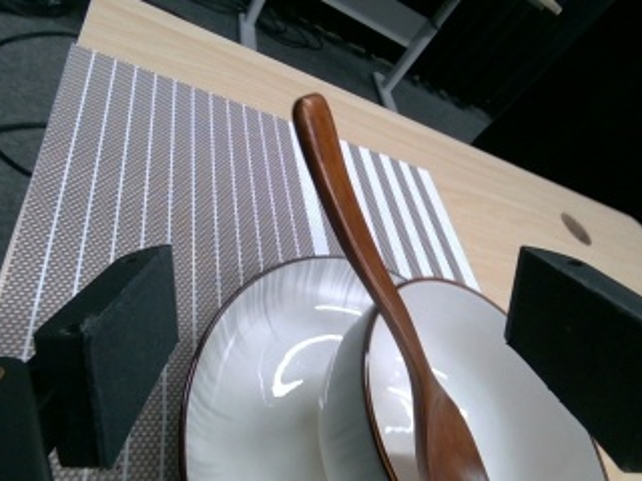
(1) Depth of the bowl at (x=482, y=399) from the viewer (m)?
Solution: 0.202 metres
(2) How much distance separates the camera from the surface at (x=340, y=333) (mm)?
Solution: 229 millimetres
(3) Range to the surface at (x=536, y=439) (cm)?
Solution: 19.0 centimetres
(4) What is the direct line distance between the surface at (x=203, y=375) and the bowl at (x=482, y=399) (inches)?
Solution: 5.0 inches
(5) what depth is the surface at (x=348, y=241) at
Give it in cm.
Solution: 14.3 centimetres
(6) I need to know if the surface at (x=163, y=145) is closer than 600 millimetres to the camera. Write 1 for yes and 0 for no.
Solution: 1
